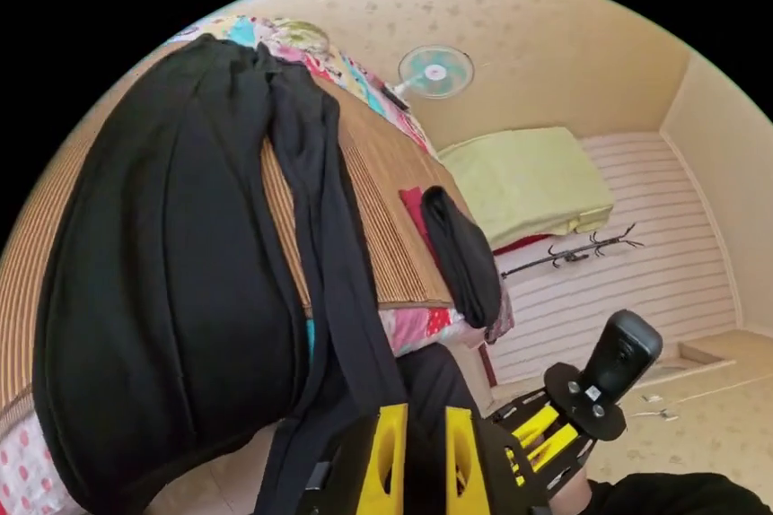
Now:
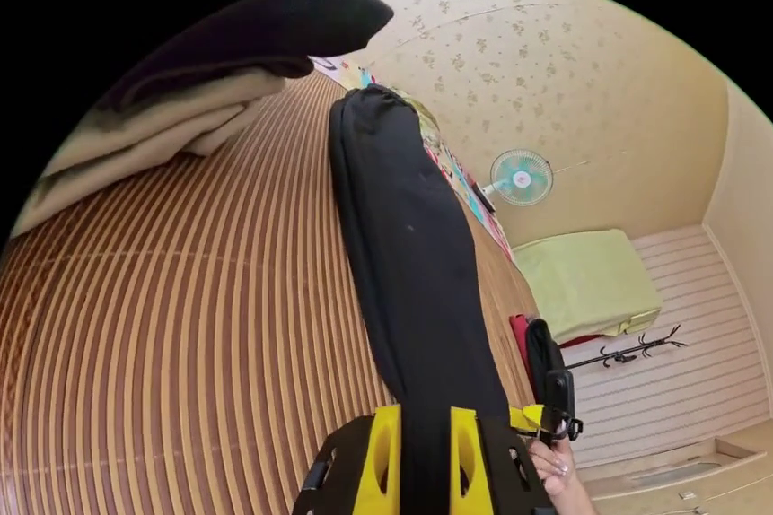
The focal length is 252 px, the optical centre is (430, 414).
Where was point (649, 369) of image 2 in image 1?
[603, 269]
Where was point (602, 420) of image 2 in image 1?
[555, 324]
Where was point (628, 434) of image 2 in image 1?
[584, 337]
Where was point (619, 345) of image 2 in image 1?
[569, 245]
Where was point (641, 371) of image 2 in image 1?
[595, 272]
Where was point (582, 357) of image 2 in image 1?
[529, 258]
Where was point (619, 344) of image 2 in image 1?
[568, 243]
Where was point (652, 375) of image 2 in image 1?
[607, 276]
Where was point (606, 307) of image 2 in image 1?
[551, 204]
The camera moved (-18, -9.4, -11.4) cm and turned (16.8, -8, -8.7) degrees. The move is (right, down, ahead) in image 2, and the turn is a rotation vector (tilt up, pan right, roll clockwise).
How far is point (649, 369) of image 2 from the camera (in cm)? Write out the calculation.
Match in image 1: (603, 269)
Lens distortion: too large to triangulate
Depth by eye ~ 218.3 cm
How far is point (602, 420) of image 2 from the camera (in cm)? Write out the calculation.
Match in image 1: (555, 324)
Lens distortion: too large to triangulate
Depth by eye ~ 258.1 cm
